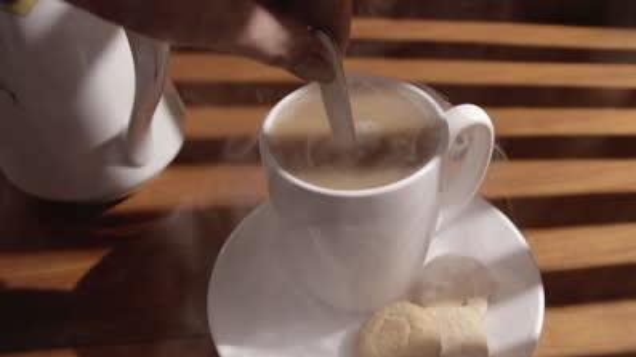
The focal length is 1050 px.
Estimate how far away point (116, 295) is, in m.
0.507
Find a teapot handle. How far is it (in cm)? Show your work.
Position in the image: (144, 93)
Endpoints: (136, 165), (151, 39)
Span in pixels = √((151 − 136)² + (165 − 39)²) = 127 px
Real span ≈ 5.8 cm
Depth = focal length × real span ÷ span in pixels = 1050 × 5.8 ÷ 127 = 48.0 cm
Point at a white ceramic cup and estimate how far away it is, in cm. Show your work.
Position in the image: (375, 218)
Endpoints: (292, 268), (492, 132)
Span in pixels = √((492 − 292)² + (268 − 132)²) = 242 px
Real span ≈ 10.4 cm
Depth = focal length × real span ÷ span in pixels = 1050 × 10.4 ÷ 242 = 45.1 cm
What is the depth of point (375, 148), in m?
0.458
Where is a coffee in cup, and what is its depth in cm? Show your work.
Position in the image: (374, 146)
Endpoints: (269, 146), (442, 128)
Span in pixels = √((442 − 269)² + (146 − 128)²) = 174 px
Real span ≈ 7.6 cm
Depth = focal length × real span ÷ span in pixels = 1050 × 7.6 ÷ 174 = 45.9 cm
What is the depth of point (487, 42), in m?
0.651
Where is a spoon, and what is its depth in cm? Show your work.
Position in the image: (337, 98)
Endpoints: (327, 34), (345, 149)
Span in pixels = √((345 − 327)² + (149 − 34)²) = 116 px
Real span ≈ 5.0 cm
Depth = focal length × real span ÷ span in pixels = 1050 × 5.0 ÷ 116 = 45.3 cm
